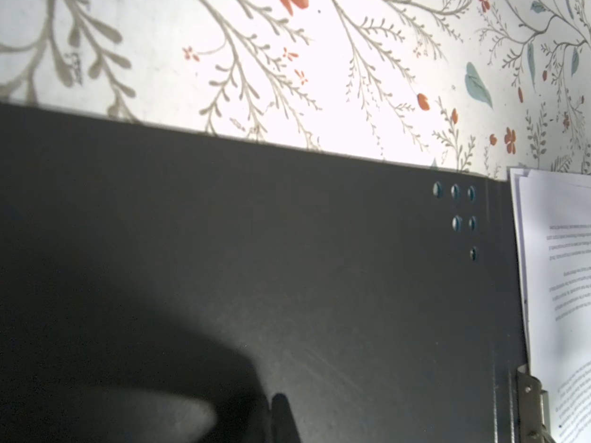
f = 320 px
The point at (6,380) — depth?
6.1 centimeters

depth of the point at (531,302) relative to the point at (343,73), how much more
7.9 centimeters

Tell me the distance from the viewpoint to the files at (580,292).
26.3 centimeters

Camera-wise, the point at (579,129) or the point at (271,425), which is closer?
The point at (271,425)

